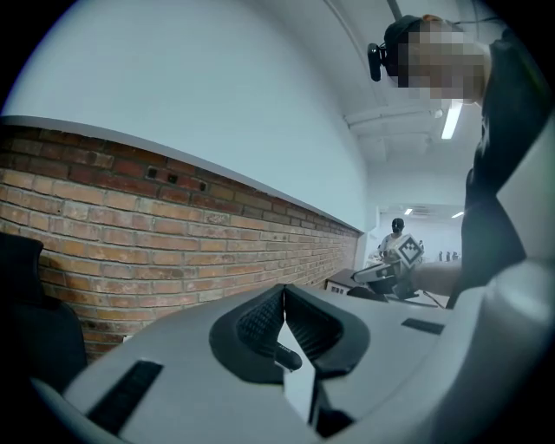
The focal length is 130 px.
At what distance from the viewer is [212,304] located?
71mm

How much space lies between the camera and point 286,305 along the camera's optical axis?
0.324ft

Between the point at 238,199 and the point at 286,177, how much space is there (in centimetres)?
25.9

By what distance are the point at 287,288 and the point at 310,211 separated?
101.3 cm

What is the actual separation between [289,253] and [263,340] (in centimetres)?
83.5

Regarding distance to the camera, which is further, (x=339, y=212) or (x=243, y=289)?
(x=339, y=212)

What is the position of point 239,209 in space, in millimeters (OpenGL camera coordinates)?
(-186, 57, -609)

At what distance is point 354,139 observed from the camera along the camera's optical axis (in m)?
1.726

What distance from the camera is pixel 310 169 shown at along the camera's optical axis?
77.4 cm

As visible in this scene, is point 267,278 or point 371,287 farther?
point 267,278

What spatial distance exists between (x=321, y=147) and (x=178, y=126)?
900mm

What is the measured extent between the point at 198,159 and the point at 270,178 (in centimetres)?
29.0

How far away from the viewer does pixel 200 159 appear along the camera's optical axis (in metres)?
0.347

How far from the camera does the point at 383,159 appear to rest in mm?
2332

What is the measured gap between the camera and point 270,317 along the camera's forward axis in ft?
0.275

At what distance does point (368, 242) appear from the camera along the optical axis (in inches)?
100.44

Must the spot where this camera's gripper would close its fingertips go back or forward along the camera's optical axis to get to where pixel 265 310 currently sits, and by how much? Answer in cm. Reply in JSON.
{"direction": "back", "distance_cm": 3.0}

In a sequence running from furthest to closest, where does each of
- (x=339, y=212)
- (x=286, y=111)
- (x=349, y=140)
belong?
(x=349, y=140) > (x=339, y=212) > (x=286, y=111)

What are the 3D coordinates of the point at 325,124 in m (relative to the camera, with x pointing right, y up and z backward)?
(0.403, 0.838, -0.943)

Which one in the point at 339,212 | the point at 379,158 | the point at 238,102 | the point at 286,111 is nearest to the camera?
the point at 238,102

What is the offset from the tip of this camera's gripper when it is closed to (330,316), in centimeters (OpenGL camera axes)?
(2.0, 0.1, 5.0)

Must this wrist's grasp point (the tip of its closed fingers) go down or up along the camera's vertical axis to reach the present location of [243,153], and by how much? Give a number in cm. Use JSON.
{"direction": "up", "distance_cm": 30.4}

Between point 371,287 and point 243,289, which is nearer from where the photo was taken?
point 371,287

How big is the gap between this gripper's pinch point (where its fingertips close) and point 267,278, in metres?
0.715

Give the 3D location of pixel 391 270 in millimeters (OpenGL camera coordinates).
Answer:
(296, -131, -270)

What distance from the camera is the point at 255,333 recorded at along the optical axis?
6.8 centimetres

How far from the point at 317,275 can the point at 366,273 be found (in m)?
1.031
